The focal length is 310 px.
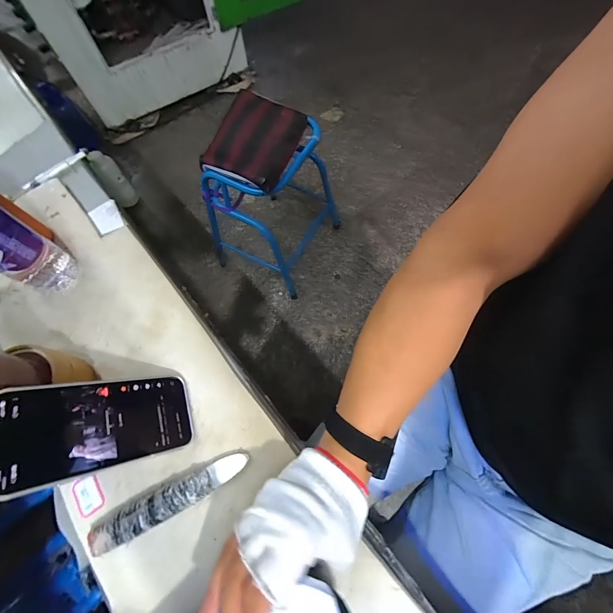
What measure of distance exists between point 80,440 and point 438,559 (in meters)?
0.465

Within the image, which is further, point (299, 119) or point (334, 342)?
point (334, 342)

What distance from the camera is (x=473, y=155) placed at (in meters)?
1.486

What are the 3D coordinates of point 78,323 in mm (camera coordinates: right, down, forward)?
(-296, 22, 401)

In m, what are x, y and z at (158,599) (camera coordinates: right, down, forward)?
(-0.140, 0.276, 0.291)

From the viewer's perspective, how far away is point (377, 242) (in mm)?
1270

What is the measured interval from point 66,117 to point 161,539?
1806 mm

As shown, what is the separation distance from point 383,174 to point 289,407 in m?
1.071

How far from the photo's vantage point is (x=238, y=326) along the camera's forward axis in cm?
114.5

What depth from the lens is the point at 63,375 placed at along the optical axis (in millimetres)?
347

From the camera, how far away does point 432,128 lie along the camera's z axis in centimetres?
144.7

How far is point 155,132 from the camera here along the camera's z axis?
5.107 feet

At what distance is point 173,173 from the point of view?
4.762 ft

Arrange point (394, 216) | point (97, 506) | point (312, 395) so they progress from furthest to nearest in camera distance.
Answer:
point (394, 216), point (312, 395), point (97, 506)

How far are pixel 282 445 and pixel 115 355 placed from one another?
233 millimetres

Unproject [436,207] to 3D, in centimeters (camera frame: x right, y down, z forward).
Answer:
(55.2, -42.2, 131.6)

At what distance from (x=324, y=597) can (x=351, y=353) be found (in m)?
0.905

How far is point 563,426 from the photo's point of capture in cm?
27.1

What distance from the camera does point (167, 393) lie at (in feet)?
1.119

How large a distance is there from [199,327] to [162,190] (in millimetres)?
1260

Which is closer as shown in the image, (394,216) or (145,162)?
(394,216)

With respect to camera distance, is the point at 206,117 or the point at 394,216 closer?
the point at 394,216

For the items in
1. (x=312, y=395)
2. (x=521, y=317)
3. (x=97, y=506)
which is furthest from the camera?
(x=312, y=395)
